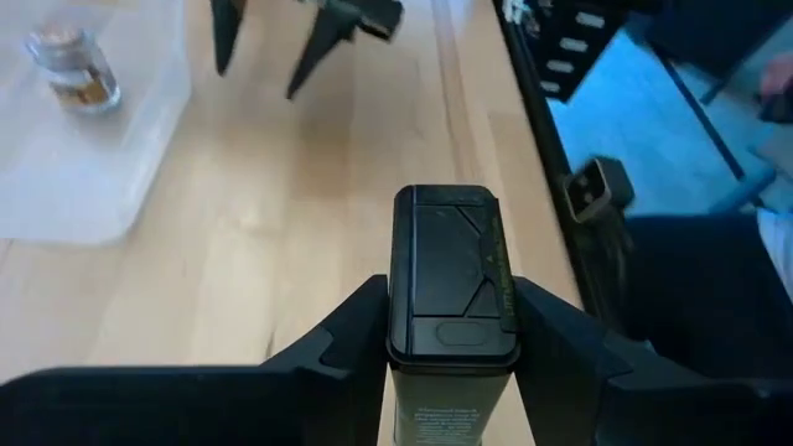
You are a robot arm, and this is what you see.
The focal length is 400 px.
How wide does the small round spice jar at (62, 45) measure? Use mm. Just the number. 41
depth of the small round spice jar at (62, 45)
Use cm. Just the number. 27.2
